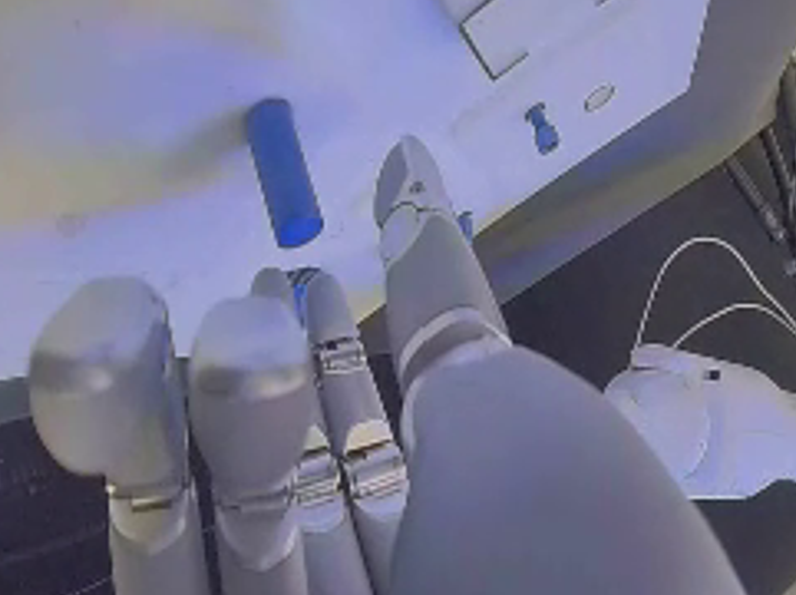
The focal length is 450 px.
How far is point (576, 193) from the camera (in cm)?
43.0
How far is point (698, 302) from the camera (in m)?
0.714
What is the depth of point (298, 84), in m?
0.145
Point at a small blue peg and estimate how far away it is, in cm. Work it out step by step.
Position in the image: (282, 170)
Edges: (262, 99), (303, 246)
Apparent size = √((303 − 262)² + (246 − 99)²) = 153 px
Physical size ≈ 4.8 cm
Distance from the camera = focal length × physical size / apparent size = 450 × 4.8 / 153 = 14.1 cm
